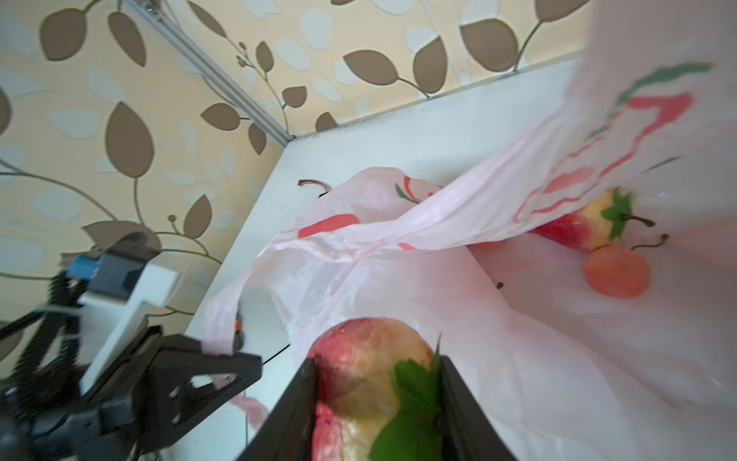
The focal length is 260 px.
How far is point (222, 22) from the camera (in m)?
0.554
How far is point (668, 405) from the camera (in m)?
0.176
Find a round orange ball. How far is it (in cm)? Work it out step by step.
Pixel: (617, 271)
Opposite edges: (611, 296), (623, 247)
Size in pixels = sqrt((623 - 611)^2 + (296 - 247)^2) = 50 px
True size: about 4.1 cm
Distance from the camera = focal length * true size / size in pixels = 260 * 4.1 / 50 = 21.3 cm
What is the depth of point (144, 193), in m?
0.604
